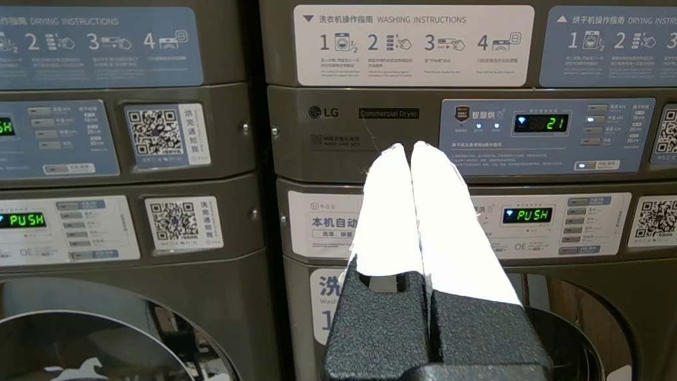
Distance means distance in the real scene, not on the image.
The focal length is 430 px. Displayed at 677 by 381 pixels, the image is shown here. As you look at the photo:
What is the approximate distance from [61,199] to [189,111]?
0.217 m

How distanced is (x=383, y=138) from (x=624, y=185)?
1.133ft

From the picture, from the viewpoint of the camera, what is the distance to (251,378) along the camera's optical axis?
76.9 cm

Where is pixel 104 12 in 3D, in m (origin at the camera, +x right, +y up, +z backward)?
(-0.272, 0.208, -0.513)

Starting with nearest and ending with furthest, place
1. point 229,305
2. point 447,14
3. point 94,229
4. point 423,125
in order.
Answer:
point 447,14
point 423,125
point 94,229
point 229,305

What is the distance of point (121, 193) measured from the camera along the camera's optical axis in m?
0.607

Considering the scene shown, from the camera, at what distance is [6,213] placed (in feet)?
2.018

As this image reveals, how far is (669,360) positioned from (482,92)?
26.45 inches

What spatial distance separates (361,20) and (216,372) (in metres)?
0.617

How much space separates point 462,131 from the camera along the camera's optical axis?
53.1 cm

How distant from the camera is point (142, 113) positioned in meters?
0.564

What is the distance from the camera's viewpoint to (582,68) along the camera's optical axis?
49.1cm

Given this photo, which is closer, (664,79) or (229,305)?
(664,79)

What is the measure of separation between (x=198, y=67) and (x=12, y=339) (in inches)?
21.51

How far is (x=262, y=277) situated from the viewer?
2.304ft

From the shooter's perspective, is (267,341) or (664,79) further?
(267,341)

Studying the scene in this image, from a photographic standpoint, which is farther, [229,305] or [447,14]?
[229,305]

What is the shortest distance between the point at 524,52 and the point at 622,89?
14.0 centimetres

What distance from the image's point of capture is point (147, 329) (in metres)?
0.717

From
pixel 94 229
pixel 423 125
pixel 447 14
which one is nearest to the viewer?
pixel 447 14

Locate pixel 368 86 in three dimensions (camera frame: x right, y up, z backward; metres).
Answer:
(0.038, 0.129, -0.522)

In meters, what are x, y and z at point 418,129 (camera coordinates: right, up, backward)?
(0.102, 0.078, -0.534)

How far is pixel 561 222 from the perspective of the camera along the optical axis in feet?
1.906
